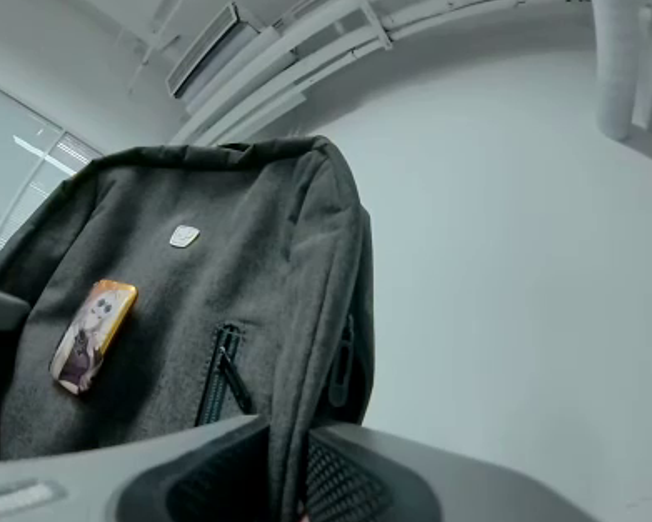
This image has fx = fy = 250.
Which of these is closer to the viewer: the spot at pixel (397, 304) or the spot at pixel (481, 402)?
the spot at pixel (481, 402)
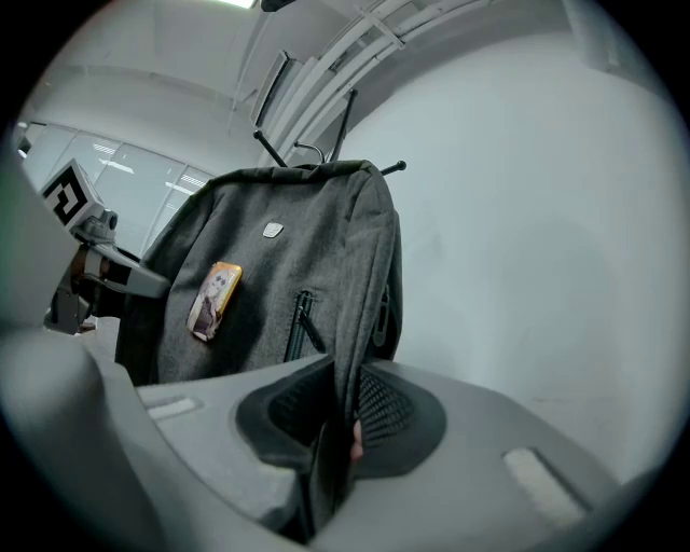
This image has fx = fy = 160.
Which of these is closer to the viewer: the spot at pixel (286, 271) or the spot at pixel (409, 315)?
the spot at pixel (286, 271)
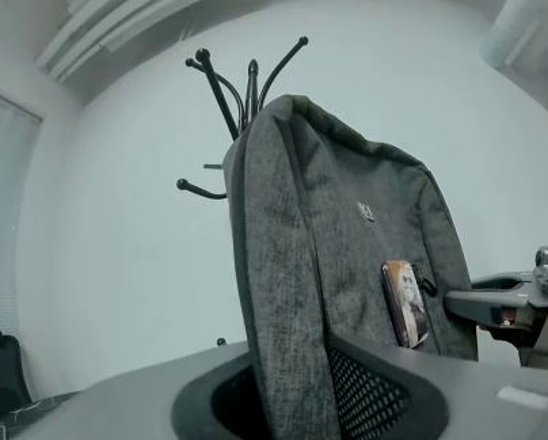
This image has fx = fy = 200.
Which of these is closer to the viewer: the spot at pixel (383, 368) or the spot at pixel (461, 114)?
the spot at pixel (383, 368)
